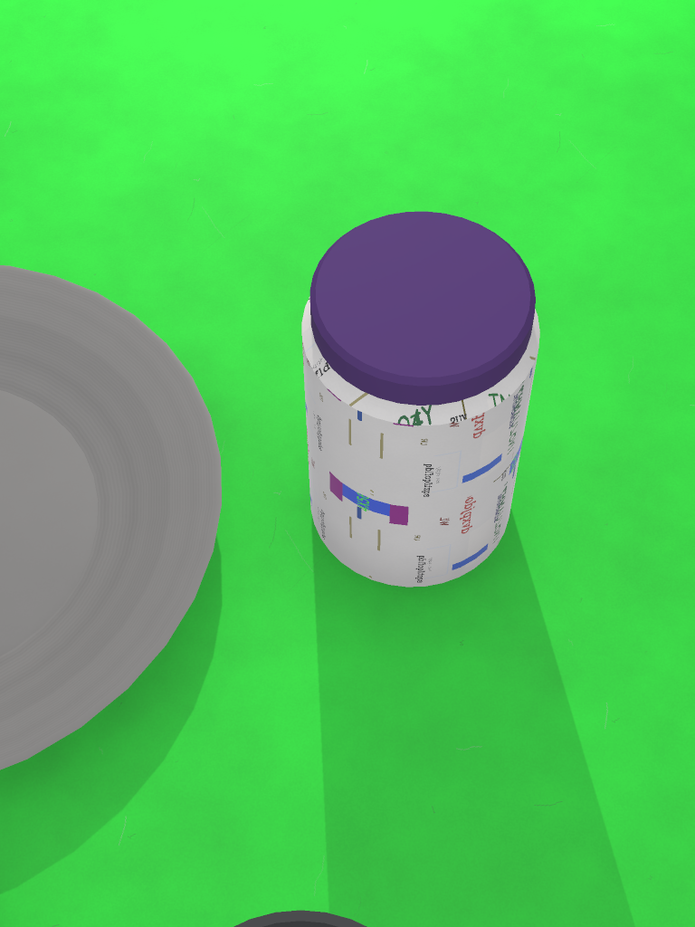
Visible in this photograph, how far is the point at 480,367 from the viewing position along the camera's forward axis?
469 millimetres

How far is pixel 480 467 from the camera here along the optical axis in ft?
1.685

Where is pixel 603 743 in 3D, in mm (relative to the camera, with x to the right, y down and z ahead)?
(98, 108, 546)

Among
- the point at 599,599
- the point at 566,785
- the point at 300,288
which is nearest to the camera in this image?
the point at 566,785

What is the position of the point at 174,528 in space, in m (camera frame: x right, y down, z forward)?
(-0.071, 0.026, 0.580)

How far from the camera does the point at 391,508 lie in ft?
1.731

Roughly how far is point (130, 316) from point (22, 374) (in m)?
0.055

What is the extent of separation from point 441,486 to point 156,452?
0.146m

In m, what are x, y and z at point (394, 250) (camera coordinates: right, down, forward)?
(0.016, -0.074, 0.497)

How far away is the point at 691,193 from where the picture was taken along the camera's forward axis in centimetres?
70.3

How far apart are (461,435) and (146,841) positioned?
0.191 meters

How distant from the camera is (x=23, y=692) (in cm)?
54.6

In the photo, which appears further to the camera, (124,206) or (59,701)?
(124,206)

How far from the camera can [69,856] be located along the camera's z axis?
523 mm

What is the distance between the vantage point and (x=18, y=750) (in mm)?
521

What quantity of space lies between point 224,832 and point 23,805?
0.077 meters

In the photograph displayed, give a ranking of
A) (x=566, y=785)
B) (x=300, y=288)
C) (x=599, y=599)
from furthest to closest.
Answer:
(x=300, y=288) > (x=599, y=599) > (x=566, y=785)

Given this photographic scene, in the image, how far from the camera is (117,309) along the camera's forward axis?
63.4 cm

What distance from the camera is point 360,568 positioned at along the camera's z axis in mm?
575

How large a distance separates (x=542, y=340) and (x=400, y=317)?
0.614 feet

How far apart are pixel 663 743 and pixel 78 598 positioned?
238 millimetres

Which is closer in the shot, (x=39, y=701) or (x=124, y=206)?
(x=39, y=701)
